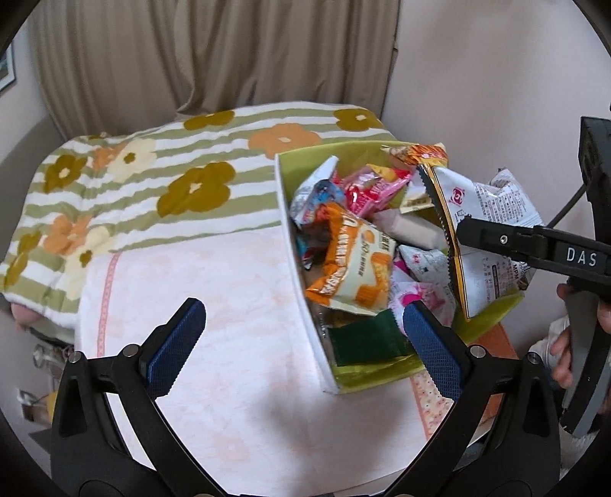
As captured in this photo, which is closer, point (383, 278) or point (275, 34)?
point (383, 278)

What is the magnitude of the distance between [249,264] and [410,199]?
257 millimetres

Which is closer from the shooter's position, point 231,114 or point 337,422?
point 337,422

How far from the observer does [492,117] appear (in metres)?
0.553

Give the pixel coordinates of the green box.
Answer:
[386, 377]

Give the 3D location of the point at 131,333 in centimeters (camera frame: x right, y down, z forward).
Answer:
(-27.5, 15.6, 27.1)

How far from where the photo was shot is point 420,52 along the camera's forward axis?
2.541 ft

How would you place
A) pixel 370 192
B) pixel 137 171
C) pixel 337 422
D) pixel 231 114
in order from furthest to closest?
pixel 231 114
pixel 137 171
pixel 370 192
pixel 337 422

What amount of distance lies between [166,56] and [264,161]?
2.903 ft

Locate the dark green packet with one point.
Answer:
[367, 340]

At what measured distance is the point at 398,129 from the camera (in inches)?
46.19

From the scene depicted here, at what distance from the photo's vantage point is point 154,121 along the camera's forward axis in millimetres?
1066

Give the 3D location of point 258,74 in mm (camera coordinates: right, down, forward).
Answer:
(-268, -896, 1076)

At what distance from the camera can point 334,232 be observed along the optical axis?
0.268 metres

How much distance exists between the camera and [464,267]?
0.147 m

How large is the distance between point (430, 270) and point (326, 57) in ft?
4.314

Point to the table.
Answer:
[214, 306]

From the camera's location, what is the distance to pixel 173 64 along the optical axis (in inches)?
33.31

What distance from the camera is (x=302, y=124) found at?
39.79 inches

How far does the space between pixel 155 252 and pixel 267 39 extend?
1.189 m

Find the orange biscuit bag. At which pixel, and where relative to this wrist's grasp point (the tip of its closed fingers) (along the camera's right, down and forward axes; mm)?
(353,264), offset (48, -5, 101)
